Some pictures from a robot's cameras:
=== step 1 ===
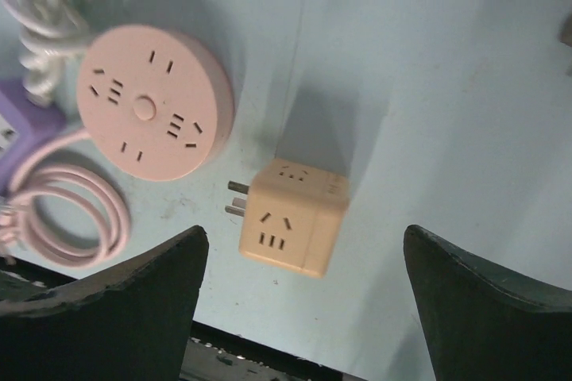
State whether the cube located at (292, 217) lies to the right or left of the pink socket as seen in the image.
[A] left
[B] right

B

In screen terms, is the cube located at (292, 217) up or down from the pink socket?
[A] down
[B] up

A

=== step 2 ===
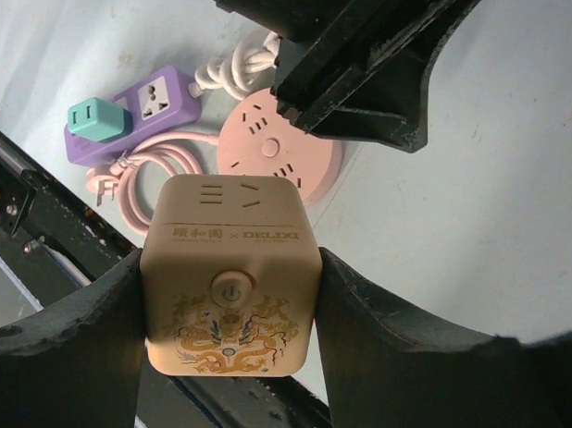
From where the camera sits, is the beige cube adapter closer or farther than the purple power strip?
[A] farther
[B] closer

B

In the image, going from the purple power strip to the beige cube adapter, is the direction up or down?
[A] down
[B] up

A

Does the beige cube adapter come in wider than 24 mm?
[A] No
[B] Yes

B

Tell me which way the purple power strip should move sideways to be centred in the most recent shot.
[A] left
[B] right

B

